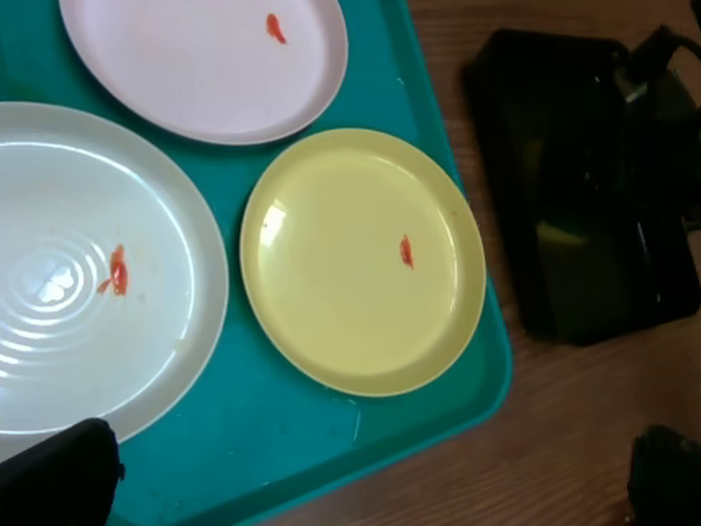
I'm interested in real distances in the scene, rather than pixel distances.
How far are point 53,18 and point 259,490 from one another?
1.031 ft

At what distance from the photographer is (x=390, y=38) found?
17.15 inches

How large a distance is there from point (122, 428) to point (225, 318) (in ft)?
0.28

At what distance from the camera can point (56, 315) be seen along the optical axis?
28.9cm

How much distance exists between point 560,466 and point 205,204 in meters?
0.34

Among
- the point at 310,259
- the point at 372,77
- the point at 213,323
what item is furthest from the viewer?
the point at 372,77

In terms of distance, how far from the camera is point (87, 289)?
29.8cm

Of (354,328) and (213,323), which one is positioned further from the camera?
(354,328)

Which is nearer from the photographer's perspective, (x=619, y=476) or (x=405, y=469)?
(x=405, y=469)

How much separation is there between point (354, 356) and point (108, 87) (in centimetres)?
22.5

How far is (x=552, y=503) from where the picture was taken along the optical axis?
16.10 inches

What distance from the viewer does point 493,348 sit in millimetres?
403

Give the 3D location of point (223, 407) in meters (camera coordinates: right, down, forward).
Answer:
(-0.076, 0.087, 0.325)

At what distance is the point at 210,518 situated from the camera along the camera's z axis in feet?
1.00

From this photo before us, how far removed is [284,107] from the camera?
0.38 meters

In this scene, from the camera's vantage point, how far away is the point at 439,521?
368 millimetres

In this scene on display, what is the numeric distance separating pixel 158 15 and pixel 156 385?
0.788 feet

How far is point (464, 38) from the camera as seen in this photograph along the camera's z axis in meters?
0.47

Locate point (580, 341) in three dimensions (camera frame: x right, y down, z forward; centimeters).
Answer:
(18.2, 6.2, 41.4)

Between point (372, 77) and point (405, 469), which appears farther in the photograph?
point (372, 77)

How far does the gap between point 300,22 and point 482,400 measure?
314 millimetres

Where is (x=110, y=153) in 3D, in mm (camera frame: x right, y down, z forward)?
(-139, -64, 313)

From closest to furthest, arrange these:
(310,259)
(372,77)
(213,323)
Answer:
(213,323) < (310,259) < (372,77)
